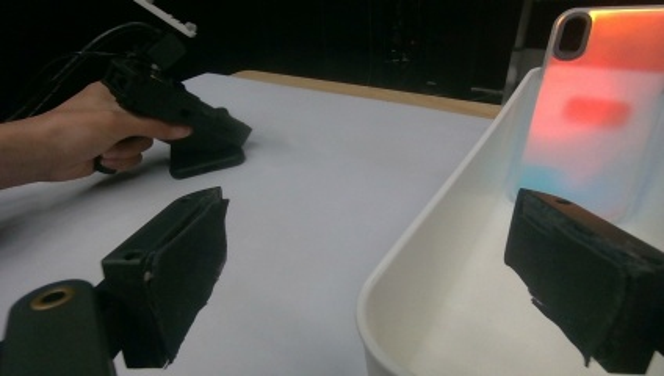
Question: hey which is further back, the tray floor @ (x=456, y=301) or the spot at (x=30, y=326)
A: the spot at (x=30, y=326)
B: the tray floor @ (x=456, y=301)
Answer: B

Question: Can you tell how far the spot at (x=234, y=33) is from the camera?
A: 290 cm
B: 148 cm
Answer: B

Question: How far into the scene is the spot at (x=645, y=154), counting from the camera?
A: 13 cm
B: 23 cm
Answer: B

